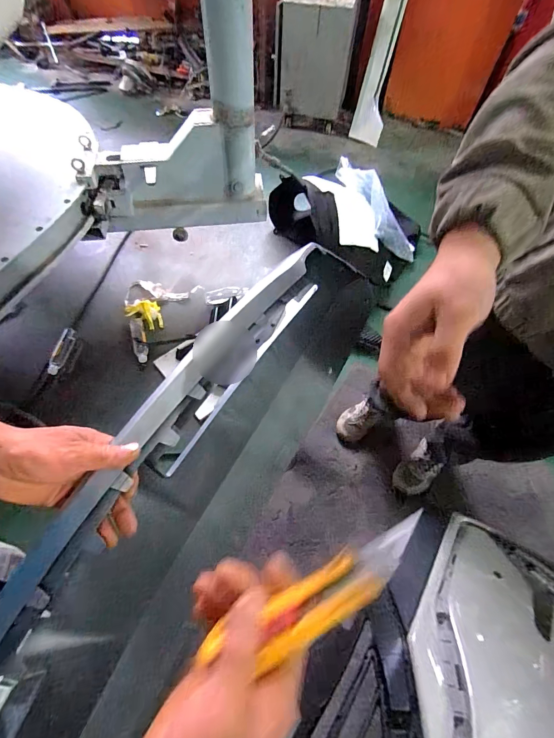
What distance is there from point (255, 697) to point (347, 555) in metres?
0.101

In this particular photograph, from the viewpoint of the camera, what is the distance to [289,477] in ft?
3.948

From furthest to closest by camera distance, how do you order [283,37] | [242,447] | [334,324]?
[283,37]
[334,324]
[242,447]

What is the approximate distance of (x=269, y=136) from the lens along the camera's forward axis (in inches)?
90.89

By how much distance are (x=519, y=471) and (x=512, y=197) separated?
1275 millimetres

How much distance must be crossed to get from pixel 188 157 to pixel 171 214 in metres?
0.224

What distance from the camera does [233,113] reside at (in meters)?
1.149

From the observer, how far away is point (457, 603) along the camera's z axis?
1.111 metres

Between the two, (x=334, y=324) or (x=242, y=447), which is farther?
(x=334, y=324)

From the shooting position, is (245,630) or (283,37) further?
(283,37)

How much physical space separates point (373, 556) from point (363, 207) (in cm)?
160.0

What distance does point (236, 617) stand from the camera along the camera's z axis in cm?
22.3

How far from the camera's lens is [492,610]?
1063mm

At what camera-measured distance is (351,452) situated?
124.7cm

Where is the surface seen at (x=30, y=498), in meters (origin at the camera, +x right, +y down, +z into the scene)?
(-0.235, 0.123, 0.328)

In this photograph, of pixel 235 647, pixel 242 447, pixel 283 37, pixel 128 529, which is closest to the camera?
pixel 235 647

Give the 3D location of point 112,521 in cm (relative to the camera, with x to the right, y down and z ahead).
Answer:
(-16.0, 14.8, 33.7)

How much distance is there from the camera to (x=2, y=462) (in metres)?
0.299

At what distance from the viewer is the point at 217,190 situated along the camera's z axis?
53.22 inches

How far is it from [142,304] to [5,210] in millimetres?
576

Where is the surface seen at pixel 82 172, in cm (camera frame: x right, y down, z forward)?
(-69.9, -70.6, 122.9)

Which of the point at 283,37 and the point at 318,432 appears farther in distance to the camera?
the point at 283,37

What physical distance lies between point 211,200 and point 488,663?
174.3 cm
